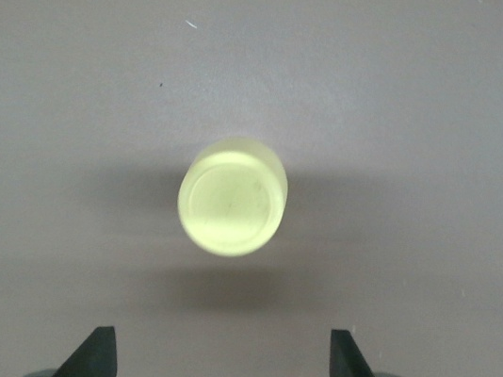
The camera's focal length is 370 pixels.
the yellow cup camera distance: 19.0 centimeters.
Aim at the yellow cup image vertical direction: Up.
